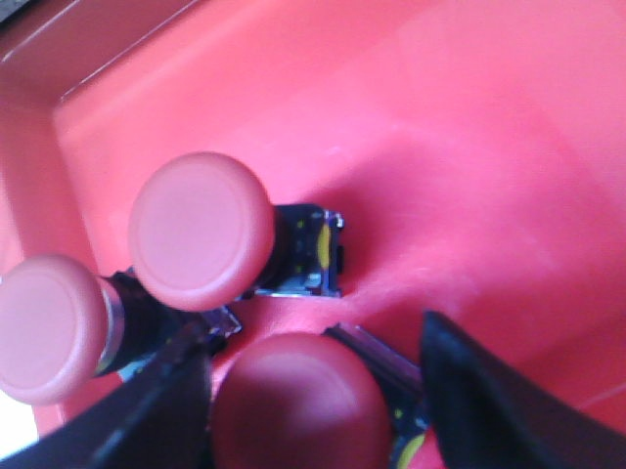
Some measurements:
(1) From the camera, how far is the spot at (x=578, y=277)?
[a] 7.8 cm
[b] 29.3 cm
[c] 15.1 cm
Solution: c
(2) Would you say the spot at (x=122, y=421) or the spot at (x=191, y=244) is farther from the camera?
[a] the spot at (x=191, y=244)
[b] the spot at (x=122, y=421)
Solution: a
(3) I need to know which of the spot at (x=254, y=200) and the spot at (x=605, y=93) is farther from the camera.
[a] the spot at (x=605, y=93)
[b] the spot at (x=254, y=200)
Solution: a
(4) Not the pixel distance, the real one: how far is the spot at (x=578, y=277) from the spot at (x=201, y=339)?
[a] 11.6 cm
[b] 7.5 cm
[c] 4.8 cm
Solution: a
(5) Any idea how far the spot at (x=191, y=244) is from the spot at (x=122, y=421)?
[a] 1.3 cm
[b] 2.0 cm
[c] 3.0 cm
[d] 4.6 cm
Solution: d
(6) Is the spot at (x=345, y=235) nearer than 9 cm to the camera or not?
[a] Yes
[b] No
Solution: b
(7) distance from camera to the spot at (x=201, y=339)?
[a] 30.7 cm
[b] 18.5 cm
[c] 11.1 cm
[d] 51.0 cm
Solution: c
